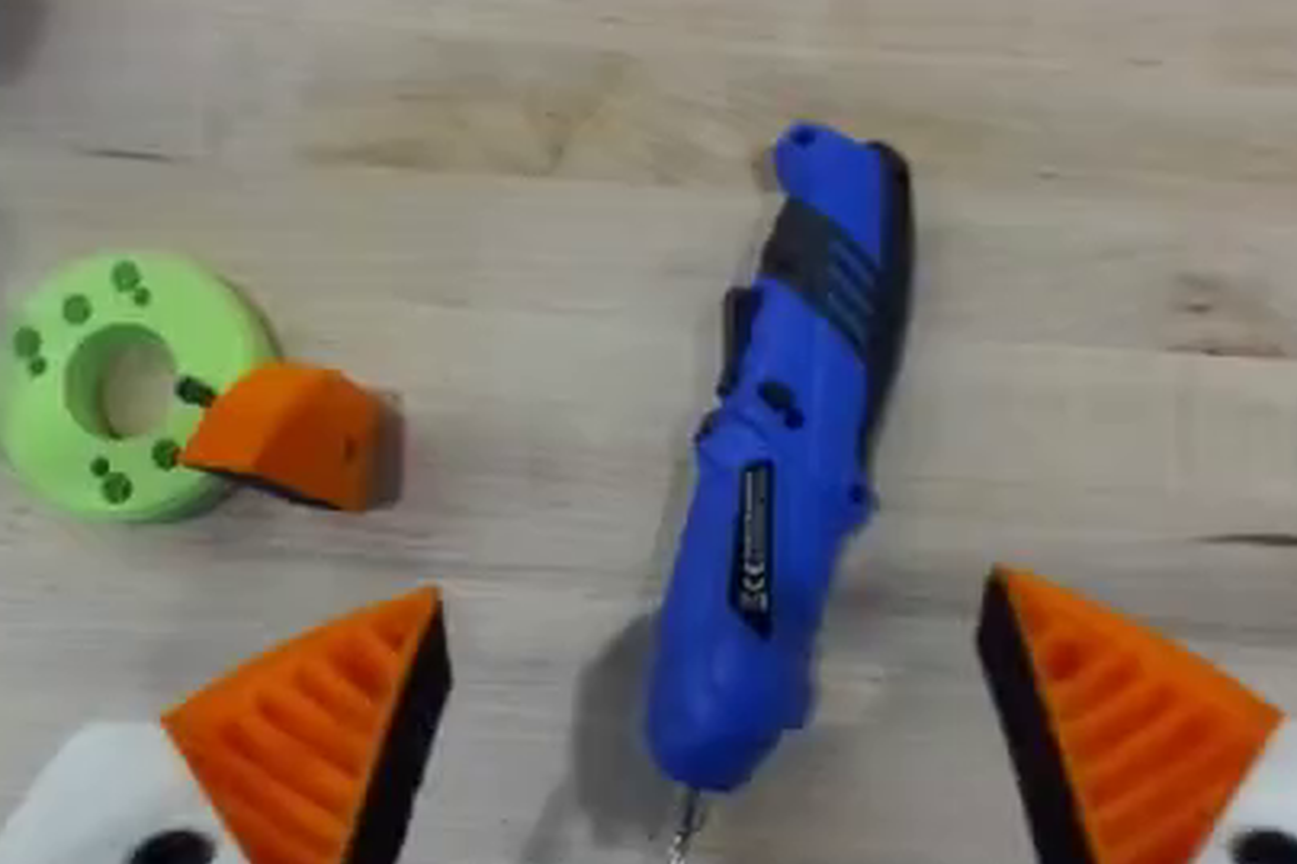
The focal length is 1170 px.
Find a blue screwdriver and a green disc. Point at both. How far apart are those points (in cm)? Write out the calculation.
Blue screwdriver: pixel (820, 316), depth: about 34.9 cm
Green disc: pixel (130, 300), depth: about 37.9 cm
Difference in the image plane: about 22.0 cm
Depth difference = 37.9 - 34.9 = 3.0 cm
Total distance = sqrt(difference in the image plane^2 + depth difference^2) = sqrt(22.0^2 + 3.0^2) = 22.2 cm
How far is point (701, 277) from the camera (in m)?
0.391
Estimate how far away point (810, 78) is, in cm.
39.6
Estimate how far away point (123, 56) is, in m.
0.409
